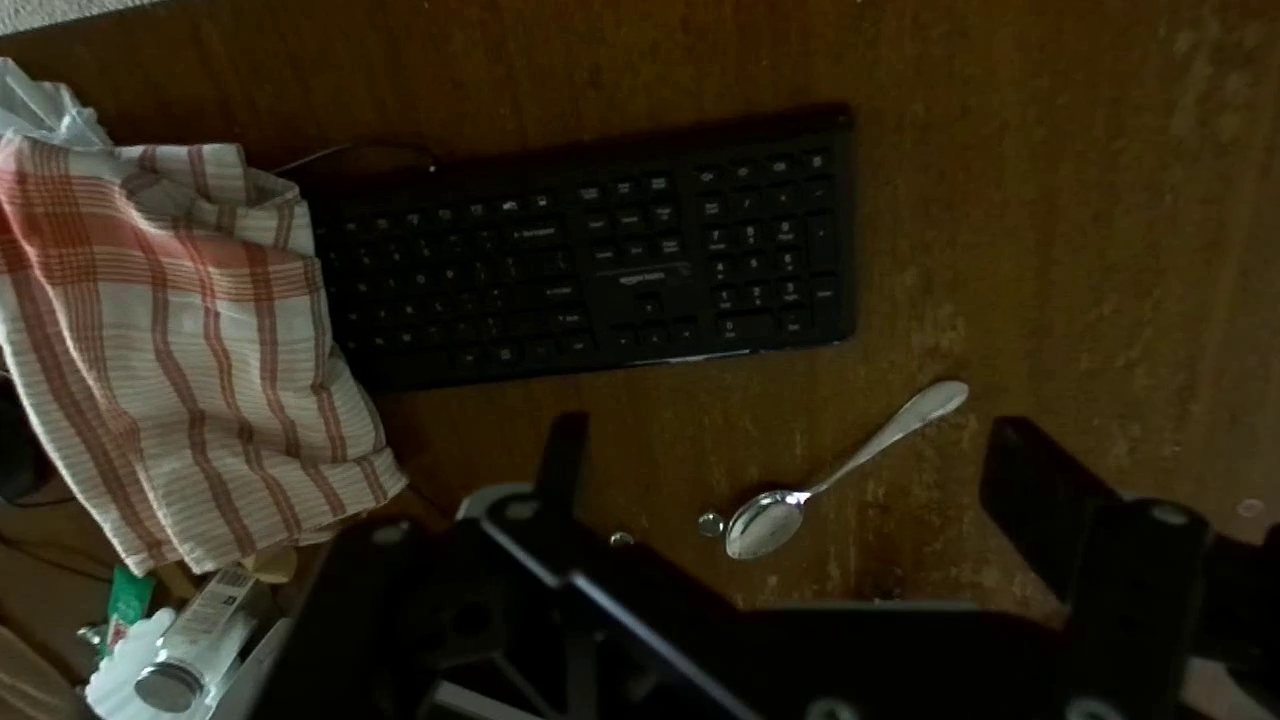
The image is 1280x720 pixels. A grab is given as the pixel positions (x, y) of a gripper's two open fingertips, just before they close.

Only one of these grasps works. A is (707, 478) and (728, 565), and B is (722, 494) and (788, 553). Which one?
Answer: B

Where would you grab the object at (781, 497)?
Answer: [[752, 474], [766, 563]]

